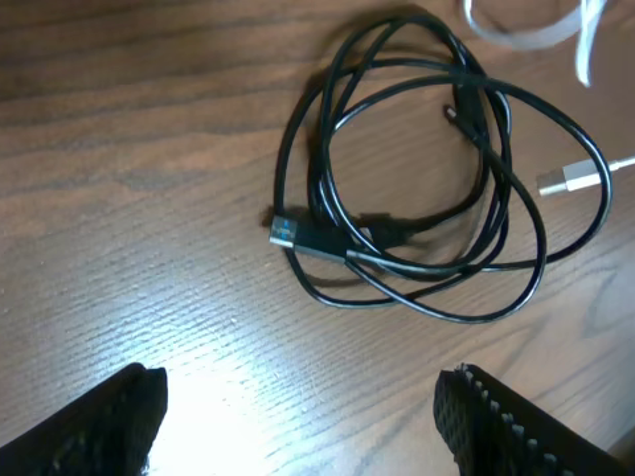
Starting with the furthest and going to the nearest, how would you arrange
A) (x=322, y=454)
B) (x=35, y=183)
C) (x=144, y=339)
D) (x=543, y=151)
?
(x=543, y=151) > (x=322, y=454) > (x=144, y=339) > (x=35, y=183)

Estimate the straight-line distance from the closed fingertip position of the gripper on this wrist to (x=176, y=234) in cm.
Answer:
12.3

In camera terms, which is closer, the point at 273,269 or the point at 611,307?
the point at 273,269

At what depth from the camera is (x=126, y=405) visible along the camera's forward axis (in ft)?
0.273

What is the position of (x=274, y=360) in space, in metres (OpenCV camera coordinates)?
(-0.023, 0.065, 0.228)

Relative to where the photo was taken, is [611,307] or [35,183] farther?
[611,307]

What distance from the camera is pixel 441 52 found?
0.807 ft

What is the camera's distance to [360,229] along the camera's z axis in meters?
0.239

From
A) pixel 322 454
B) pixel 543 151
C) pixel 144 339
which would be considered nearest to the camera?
pixel 144 339

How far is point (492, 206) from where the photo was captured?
10.81 inches

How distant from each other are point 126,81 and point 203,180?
0.171 feet

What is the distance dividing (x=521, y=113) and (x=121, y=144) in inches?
9.51

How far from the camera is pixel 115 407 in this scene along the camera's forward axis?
0.259 feet

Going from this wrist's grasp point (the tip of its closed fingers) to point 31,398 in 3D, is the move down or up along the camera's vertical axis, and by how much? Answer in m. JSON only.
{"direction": "down", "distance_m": 0.035}

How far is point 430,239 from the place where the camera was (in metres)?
0.262

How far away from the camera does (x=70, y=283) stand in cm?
17.9

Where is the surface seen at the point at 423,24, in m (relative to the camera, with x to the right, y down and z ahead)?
(0.057, -0.115, 0.232)

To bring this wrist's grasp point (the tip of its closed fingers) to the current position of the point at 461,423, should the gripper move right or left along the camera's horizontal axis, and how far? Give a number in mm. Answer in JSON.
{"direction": "right", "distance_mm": 35}

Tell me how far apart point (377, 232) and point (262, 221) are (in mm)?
69

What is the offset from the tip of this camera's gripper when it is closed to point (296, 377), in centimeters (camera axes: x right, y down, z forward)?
(-0.7, 4.3, 14.1)

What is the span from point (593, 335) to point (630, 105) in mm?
182

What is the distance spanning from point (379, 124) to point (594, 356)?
28.1cm

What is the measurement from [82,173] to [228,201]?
0.063 meters

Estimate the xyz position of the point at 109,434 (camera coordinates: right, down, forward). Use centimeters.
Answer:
(-3.8, 3.6, 7.7)

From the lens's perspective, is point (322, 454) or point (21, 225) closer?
point (21, 225)

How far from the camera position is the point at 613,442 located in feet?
1.291

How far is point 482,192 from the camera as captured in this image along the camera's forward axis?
0.271 metres
